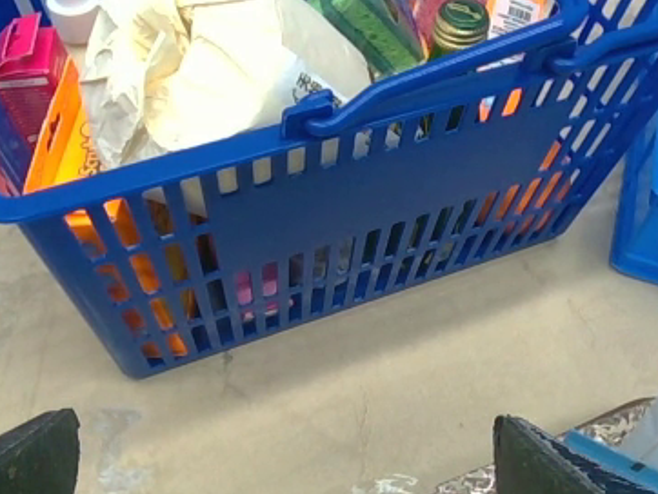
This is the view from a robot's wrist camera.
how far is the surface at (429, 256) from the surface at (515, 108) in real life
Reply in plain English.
The segment joining the surface at (515, 108) and the surface at (429, 256) has a length of 5.0 inches.

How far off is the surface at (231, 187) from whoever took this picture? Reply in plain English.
Along the camera's viewing axis, the surface at (231, 187) is 12.5 inches out.

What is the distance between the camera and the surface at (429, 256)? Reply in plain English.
The camera sees the surface at (429, 256) at a depth of 18.1 inches.

